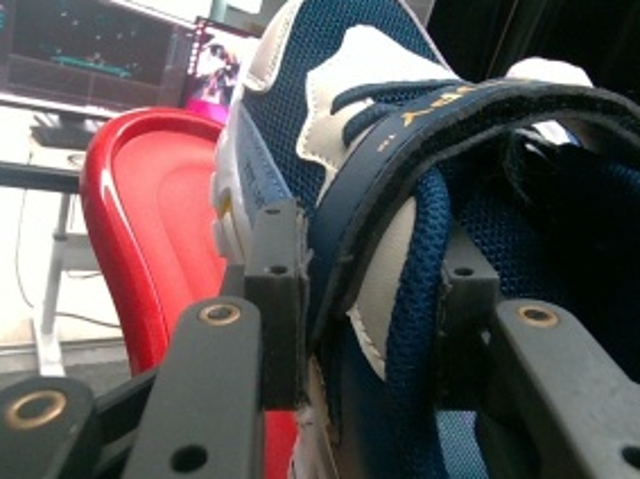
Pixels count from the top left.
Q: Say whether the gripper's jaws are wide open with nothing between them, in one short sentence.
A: No, there is something between the gripper's jaws.
Q: How far into the scene is the spot at pixel [148, 229], counting from the camera? A rough figure will do.
A: 241 mm
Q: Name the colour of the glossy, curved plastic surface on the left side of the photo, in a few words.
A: Bright red
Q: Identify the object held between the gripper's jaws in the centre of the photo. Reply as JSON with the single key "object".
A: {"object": "shoe"}
